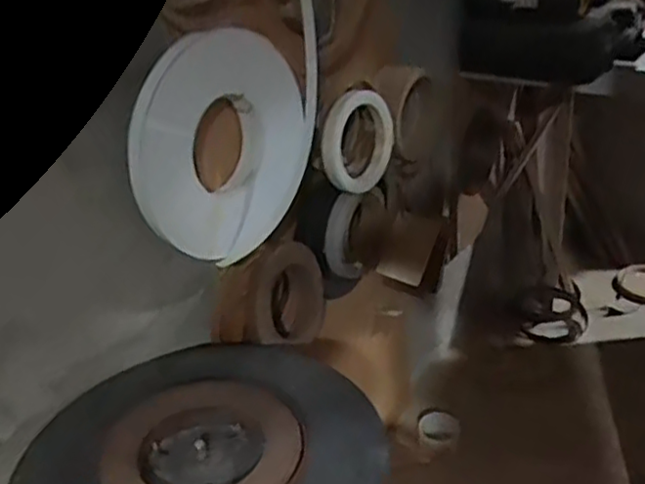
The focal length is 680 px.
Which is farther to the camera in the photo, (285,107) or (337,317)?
(337,317)

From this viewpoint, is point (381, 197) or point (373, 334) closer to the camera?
point (381, 197)

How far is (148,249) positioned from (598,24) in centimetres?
108.2

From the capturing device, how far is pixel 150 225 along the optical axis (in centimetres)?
97.0

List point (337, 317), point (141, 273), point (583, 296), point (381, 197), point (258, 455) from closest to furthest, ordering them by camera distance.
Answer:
point (258, 455)
point (141, 273)
point (381, 197)
point (337, 317)
point (583, 296)

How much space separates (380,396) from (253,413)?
3.075ft

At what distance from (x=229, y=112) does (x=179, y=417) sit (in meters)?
0.469

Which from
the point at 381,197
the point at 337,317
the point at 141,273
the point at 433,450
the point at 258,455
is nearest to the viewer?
the point at 258,455

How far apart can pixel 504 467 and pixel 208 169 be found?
1.242 metres

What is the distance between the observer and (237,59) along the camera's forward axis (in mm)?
1017

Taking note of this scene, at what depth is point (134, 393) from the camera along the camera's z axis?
968 millimetres

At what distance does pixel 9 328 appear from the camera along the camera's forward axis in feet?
2.950

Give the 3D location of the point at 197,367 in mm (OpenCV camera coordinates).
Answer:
(-188, 189, 1021)

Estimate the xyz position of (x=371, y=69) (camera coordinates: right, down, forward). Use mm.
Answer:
(89, -311, 1220)

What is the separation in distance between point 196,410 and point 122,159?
35.5cm

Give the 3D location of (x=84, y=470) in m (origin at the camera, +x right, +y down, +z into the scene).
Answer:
(-0.292, 0.281, 0.831)

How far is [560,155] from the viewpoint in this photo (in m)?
2.181

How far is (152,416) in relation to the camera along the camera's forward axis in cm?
92.2

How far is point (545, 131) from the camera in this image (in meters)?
2.024

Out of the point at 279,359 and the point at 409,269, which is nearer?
the point at 279,359

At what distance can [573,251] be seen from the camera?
8.348 feet

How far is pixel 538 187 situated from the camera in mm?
2185

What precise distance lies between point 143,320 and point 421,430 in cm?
104.6
